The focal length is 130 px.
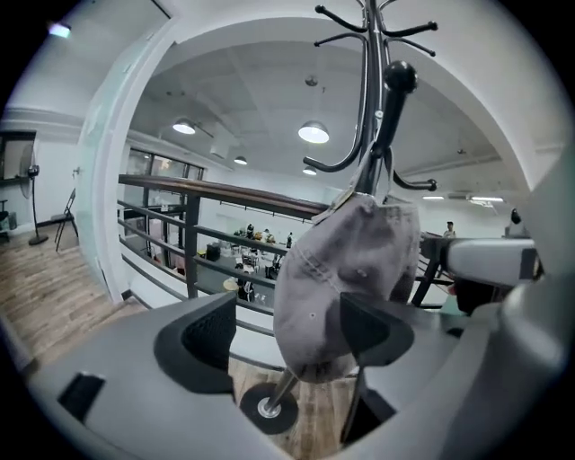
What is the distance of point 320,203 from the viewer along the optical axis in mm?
541

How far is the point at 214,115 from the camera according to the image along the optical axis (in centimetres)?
285.9

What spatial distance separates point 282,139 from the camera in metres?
3.935

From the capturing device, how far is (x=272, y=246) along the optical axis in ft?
1.989

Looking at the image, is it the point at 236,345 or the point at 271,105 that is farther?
the point at 271,105

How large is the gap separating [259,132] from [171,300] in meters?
4.624

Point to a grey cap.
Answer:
(347, 278)

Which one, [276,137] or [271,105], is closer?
[271,105]

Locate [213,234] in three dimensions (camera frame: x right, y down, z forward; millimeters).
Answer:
(-376, 24, 625)

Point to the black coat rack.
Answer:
(369,90)

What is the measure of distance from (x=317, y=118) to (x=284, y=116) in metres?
0.845

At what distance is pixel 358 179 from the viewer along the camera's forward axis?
16.4 cm

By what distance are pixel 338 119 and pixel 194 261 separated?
3847 mm

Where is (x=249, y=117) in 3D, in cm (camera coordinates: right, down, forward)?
(-108.0, -306.1, 300.9)

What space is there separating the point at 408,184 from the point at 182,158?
560.5cm

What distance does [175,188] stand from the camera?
59.3cm

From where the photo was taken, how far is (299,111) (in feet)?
8.699

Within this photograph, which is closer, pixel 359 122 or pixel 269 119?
pixel 359 122

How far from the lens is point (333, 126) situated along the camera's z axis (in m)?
2.910
